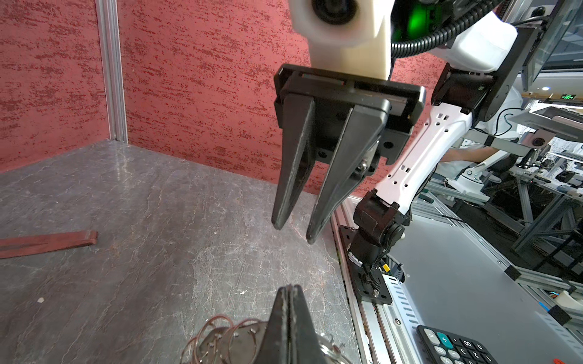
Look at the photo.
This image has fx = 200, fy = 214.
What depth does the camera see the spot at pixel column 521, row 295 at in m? 0.515
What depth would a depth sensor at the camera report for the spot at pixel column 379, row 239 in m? 0.385
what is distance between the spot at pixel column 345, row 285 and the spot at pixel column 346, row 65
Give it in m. 0.383
